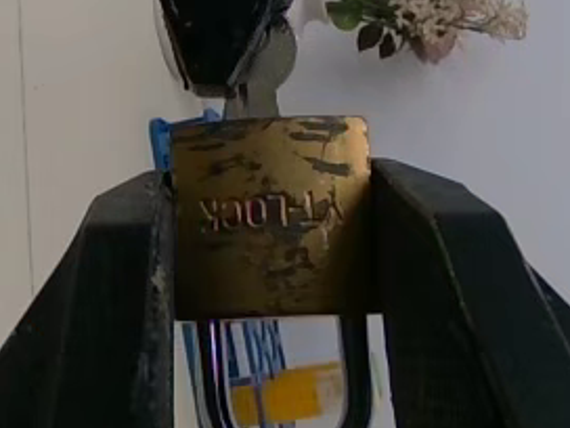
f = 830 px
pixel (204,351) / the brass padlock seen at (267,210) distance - 2 cm
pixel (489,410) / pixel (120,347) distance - 3 cm
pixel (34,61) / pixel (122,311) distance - 34 cm
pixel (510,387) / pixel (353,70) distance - 71 cm
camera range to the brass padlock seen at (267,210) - 10 cm
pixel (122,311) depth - 7 cm
